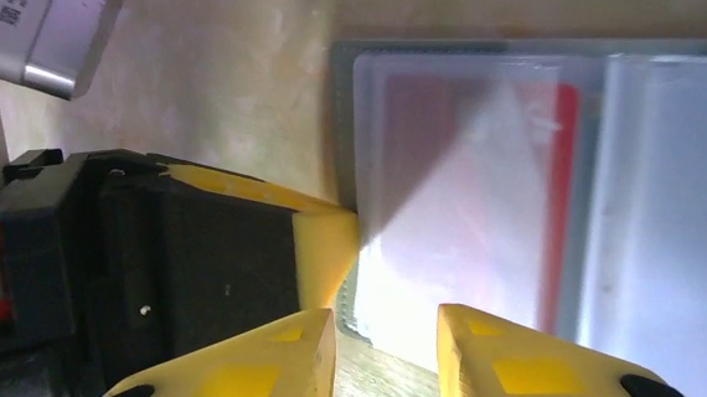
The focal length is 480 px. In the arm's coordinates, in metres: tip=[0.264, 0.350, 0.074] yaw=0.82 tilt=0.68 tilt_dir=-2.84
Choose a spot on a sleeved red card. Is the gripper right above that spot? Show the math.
Sleeved red card: pixel (473, 165)
Where the gripper would land: (488, 253)
Error right in the picture ~ -0.003 m
Error up in the picture ~ 0.024 m
Picture right, in the arm's axes = (cos(yaw), sin(yaw)) = (cos(0.82), sin(0.82)) = (0.682, 0.731)
Picture up, in the arm's axes = (-sin(yaw), cos(yaw)) = (-0.731, 0.682)
Move = error right * picture right + error up * picture up = -0.003 * (0.682, 0.731) + 0.024 * (-0.731, 0.682) = (-0.020, 0.014) m
Target = tip + move = (0.264, 0.350) + (-0.020, 0.014) = (0.244, 0.364) m
Distance to move = sqrt((-0.020)**2 + 0.014**2) = 0.024 m
Lined up (within 0.02 m)? 0.024 >= 0.02, so no
